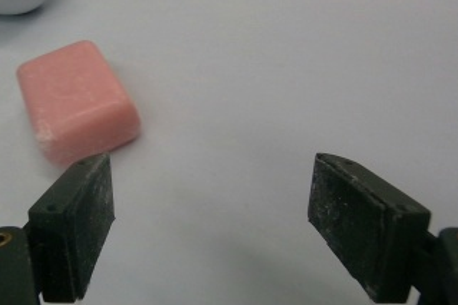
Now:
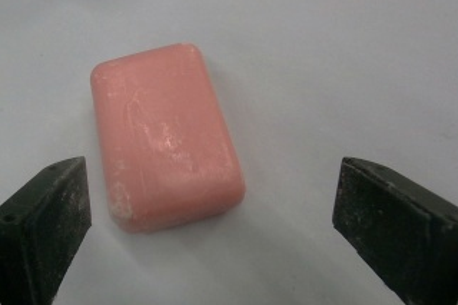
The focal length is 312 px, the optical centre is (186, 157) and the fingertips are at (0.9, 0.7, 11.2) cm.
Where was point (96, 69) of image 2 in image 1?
[20, 66]
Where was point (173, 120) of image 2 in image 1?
[78, 80]
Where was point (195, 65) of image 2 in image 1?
[92, 50]
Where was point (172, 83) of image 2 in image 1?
[76, 62]
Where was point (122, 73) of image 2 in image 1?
[39, 63]
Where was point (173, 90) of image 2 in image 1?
[77, 65]
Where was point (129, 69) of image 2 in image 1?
[44, 60]
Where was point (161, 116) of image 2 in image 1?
[69, 80]
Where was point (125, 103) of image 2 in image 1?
[42, 79]
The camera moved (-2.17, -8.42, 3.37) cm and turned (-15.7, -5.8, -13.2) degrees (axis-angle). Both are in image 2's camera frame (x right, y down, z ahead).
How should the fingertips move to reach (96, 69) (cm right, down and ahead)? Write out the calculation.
Match in image 1: (20, 66)
Lens distortion: small
Corrected for the turn = (20, 66) rotated by (15.7, 5.8, 13.2) degrees = (75, -67)
Disparity in y = -67 - 69 = -136 px
Pixels from centre = -67 - 157 = -224 px
Depth = (focal length * move down - pixels from centre * move ahead) / disparity = (312 * (-8.42) - (-224) * 3.37) / (-136) = (-2627.04 - (-754.88)) / (-136) = -1872.16 / (-136) = 13.8 cm
Right of the camera = (x - centre x) * depth / focal length = (96 - 186) * 13.8 / 312 = -4.0 cm
Down from the camera = (y - centre y) * depth / focal length = (69 - 157) * 13.8 / 312 = -3.9 cm
From the fingertips = (right, down, depth) - fingertips = (-4.0, -3.9, 13.8) - (0.9, 0.7, 11.2) = (-4.9, -4.6, 2.6) cm
Between the fingers? no
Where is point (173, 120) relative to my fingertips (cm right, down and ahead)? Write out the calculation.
Match in image 1: (78, 80)
Lens distortion: small
Corrected for the turn = (78, 80) rotated by (15.7, 5.8, 13.2) degrees = (134, -38)
Disparity in y = -38 - 120 = -158 px
Pixels from centre = -38 - 157 = -195 px
Depth = (focal length * move down - pixels from centre * move ahead) / disparity = (312 * (-8.42) - (-195) * 3.37) / (-158) = (-2627.04 - (-657.15)) / (-158) = -1969.89 / (-158) = 12.5 cm
Right of the camera = (x - centre x) * depth / focal length = (173 - 186) * 12.5 / 312 = -0.5 cm
Down from the camera = (y - centre y) * depth / focal length = (120 - 157) * 12.5 / 312 = -1.5 cm
From the fingertips = (right, down, depth) - fingertips = (-0.5, -1.5, 12.5) - (0.9, 0.7, 11.2) = (-1.4, -2.2, 1.3) cm
Between the fingers? no
